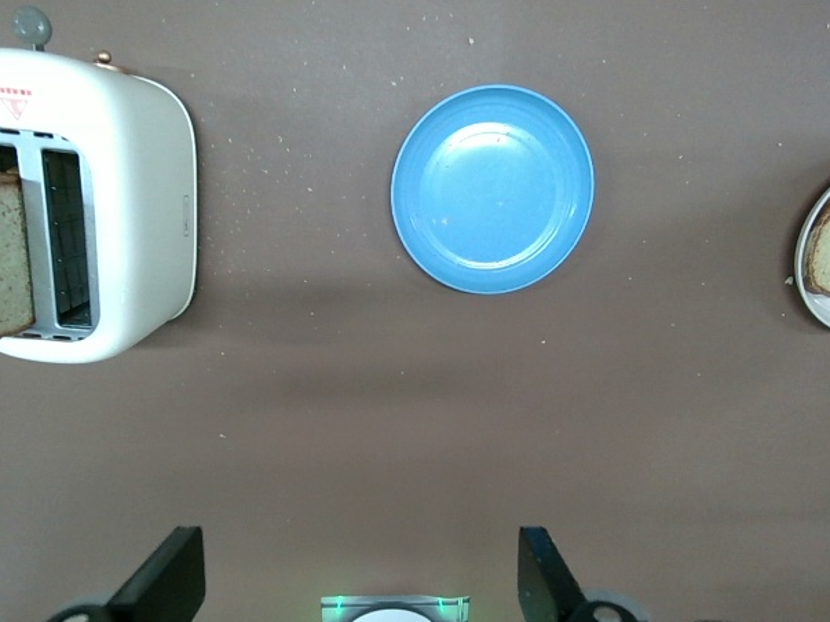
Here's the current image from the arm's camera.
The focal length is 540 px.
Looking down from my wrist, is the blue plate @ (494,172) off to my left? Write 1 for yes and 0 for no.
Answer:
0
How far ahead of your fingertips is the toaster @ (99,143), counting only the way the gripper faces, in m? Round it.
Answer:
0.21 m
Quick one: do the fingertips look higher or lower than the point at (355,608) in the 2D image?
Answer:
higher
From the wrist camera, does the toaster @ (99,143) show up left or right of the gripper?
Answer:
left
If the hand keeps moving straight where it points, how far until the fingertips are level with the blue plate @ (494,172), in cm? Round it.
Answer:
38 cm
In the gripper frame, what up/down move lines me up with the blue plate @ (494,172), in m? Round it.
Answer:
up 0.19 m
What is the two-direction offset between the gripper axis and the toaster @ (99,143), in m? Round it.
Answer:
left 0.19 m, up 0.18 m
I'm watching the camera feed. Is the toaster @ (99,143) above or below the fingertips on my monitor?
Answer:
above
